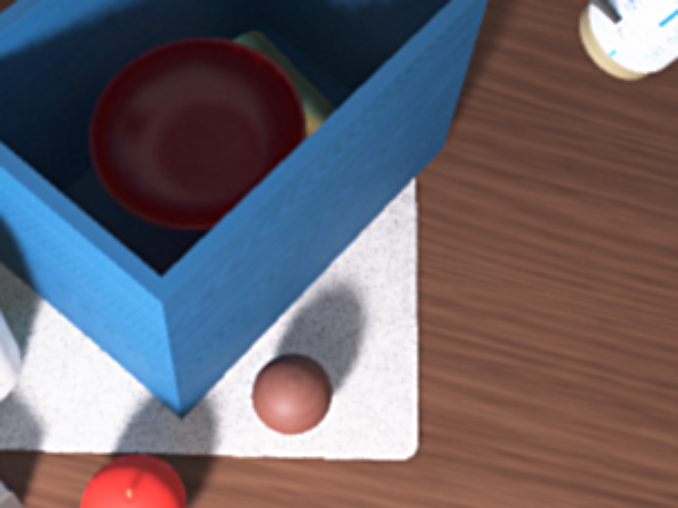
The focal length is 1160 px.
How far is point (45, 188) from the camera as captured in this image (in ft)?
2.16

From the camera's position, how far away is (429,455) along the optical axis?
0.84 m

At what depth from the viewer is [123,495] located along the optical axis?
29.57 inches

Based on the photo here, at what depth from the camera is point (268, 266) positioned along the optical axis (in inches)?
29.72

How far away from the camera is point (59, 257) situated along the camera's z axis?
727 mm

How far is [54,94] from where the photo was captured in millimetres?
793

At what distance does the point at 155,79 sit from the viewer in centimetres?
81.6
